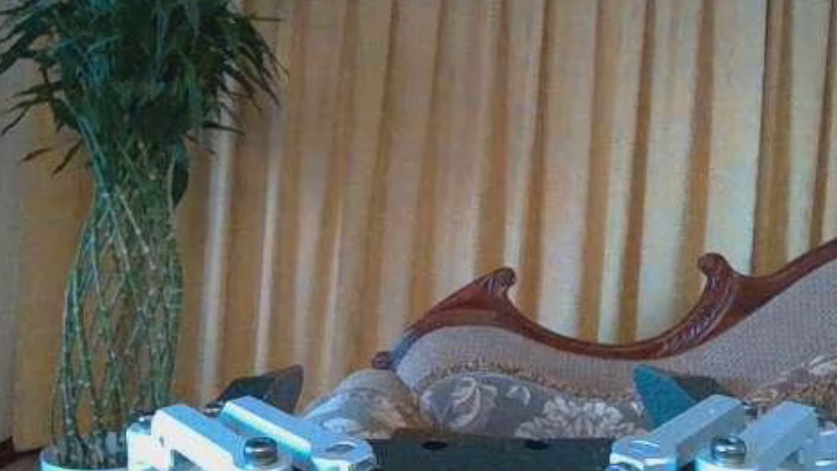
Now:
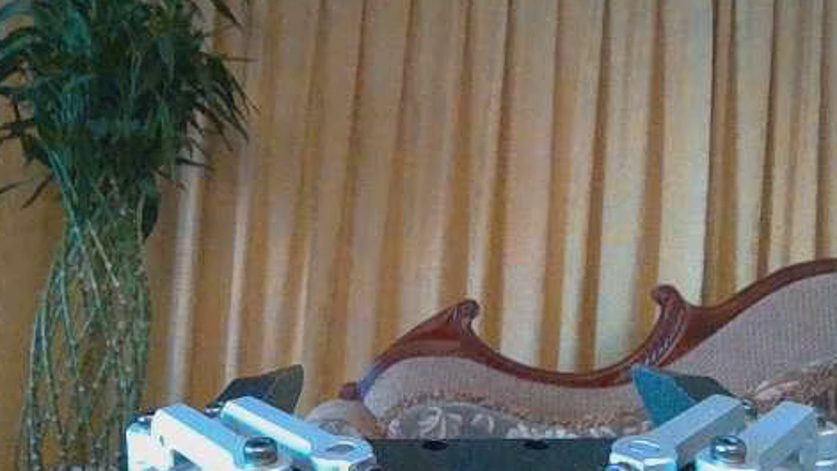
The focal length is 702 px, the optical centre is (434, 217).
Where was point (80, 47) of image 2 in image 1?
[105, 7]
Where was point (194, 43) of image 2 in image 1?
[221, 2]
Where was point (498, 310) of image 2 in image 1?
[536, 277]
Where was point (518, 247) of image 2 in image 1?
[556, 215]
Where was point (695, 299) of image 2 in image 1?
[744, 268]
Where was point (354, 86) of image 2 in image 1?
[387, 48]
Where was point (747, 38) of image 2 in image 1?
out of view
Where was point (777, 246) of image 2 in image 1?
[833, 213]
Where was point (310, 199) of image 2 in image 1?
[342, 165]
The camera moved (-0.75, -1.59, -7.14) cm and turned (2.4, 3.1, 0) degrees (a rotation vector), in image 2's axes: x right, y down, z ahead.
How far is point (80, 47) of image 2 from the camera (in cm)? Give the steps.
In image 1: (105, 7)
Lens distortion: small
With the camera's turn undone = (105, 7) rotated by (-2.4, -3.1, 0) degrees = (62, 33)
Parallax in x = 62 - 80 = -18 px
Pixels from centre = 62 - 434 = -372 px
Depth = (focal length * move right - pixels from centre * move ahead) / parallax = (702 * (-0.75) - (-372) * (-7.14)) / (-18) = (-526.5 - 2656.08) / (-18) = -3182.58 / (-18) = 176.8 cm
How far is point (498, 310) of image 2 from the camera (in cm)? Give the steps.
In image 1: (536, 277)
Lens distortion: small
With the camera's turn undone = (536, 277) rotated by (-2.4, -3.1, 0) degrees = (498, 306)
Parallax in y = 306 - 310 = -4 px, too small to triangulate
Estimated depth: about 251.9 cm
